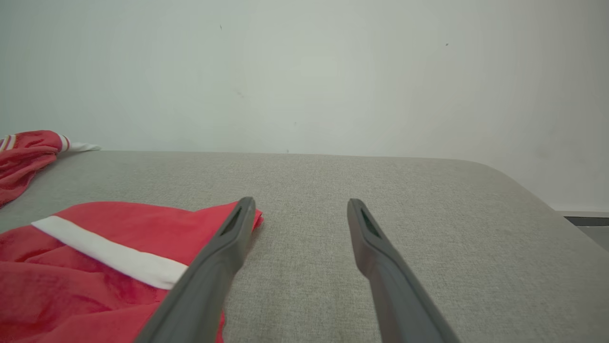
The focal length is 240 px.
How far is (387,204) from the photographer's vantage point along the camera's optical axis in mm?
294

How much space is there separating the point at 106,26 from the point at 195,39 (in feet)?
0.835

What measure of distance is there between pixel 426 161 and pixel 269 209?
0.987 ft

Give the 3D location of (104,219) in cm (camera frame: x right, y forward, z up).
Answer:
(-18.6, 21.6, -4.6)

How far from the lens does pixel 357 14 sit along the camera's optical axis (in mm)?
539

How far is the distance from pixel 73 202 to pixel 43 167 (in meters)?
0.214

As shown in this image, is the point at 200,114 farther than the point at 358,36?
Yes

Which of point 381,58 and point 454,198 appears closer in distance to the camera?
point 454,198

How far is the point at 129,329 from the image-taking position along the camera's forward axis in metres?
0.141

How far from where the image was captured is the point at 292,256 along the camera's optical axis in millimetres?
220

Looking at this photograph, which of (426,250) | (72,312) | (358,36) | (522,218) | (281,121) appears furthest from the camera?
(281,121)

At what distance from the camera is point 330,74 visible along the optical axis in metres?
0.608

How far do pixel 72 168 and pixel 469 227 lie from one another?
614 millimetres

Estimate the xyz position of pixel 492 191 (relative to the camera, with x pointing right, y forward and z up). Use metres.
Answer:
(0.278, 0.336, -0.030)

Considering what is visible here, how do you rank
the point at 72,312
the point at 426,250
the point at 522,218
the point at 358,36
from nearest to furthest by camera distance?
the point at 72,312, the point at 426,250, the point at 522,218, the point at 358,36

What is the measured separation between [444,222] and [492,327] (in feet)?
0.385

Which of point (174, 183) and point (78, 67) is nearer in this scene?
point (174, 183)

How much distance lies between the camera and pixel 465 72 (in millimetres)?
571

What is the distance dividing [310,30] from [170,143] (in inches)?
21.83

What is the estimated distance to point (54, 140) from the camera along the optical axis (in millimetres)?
436

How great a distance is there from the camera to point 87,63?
2.171 ft

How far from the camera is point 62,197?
30.9cm

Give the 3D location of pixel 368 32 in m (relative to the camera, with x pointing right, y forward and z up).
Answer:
(0.158, 0.553, 0.330)
